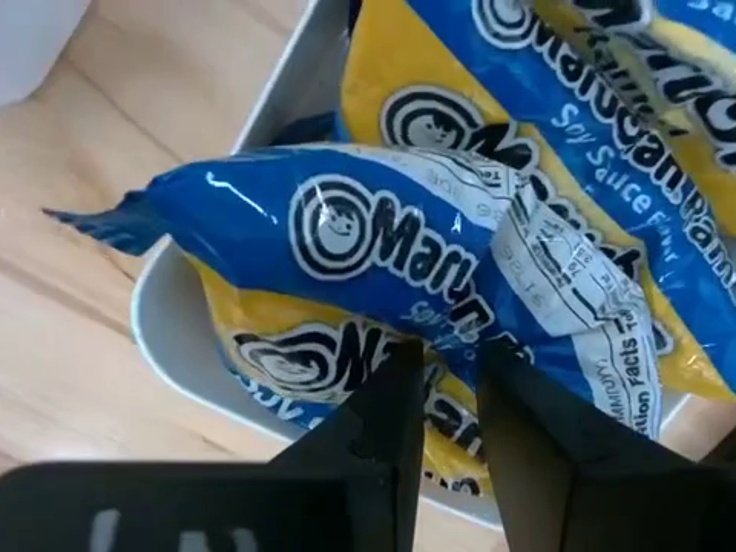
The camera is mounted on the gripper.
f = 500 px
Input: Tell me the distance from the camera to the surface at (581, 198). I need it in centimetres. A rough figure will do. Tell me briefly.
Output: Maybe 10 centimetres.
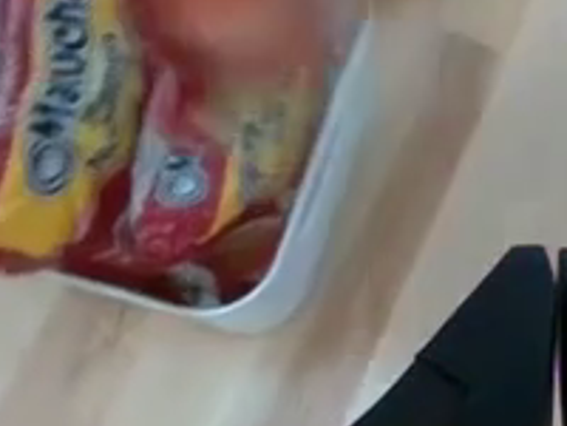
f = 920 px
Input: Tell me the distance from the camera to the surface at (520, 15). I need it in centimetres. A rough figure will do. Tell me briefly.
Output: Maybe 41 centimetres.
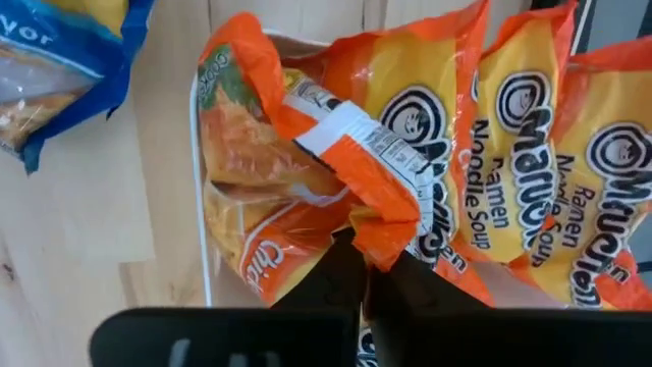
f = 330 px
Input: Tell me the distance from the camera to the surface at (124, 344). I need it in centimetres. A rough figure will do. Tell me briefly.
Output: Maybe 4 centimetres.
